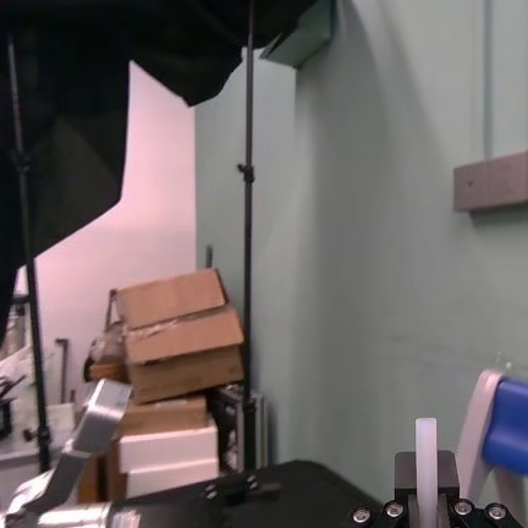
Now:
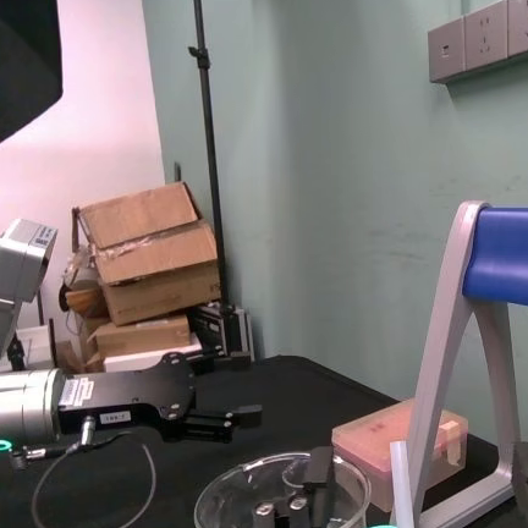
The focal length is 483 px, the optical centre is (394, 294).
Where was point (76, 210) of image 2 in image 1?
[113, 291]
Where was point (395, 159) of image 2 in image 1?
[418, 272]
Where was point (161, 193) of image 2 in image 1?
[194, 279]
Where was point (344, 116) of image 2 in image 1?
[372, 227]
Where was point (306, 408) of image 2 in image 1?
[322, 527]
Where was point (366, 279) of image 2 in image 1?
[384, 380]
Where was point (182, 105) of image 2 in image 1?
[221, 195]
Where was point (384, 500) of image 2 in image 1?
out of view
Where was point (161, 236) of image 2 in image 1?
[189, 319]
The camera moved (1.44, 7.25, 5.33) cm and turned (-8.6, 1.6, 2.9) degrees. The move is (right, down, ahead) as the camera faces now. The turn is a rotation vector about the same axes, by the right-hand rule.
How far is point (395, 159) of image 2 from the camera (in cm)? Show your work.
Match in image 1: (418, 272)
Lens distortion: small
With the camera's turn undone = (418, 272) rotated by (8.6, -1.6, -2.9) degrees = (402, 198)
Shift in y = 198 - 159 = 39 px
Pixels from centre = 198 - 294 = -96 px
Depth = (focal length · move down - pixels from centre · move ahead) / shift = (483 · 7.25 - (-96) · 5.33) / 39 = (3501.75 - (-511.68)) / 39 = 4013.43 / 39 = 102.9 cm
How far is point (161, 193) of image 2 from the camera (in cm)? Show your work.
Match in image 1: (194, 279)
Lens distortion: small
With the camera's turn undone = (194, 279) rotated by (8.6, -1.6, -2.9) degrees = (173, 216)
Shift in y = 216 - 193 = 23 px
Pixels from centre = 216 - 294 = -78 px
Depth = (focal length · move down - pixels from centre · move ahead) / shift = (483 · 7.25 - (-78) · 5.33) / 23 = (3501.75 - (-415.74)) / 23 = 3917.49 / 23 = 170.3 cm
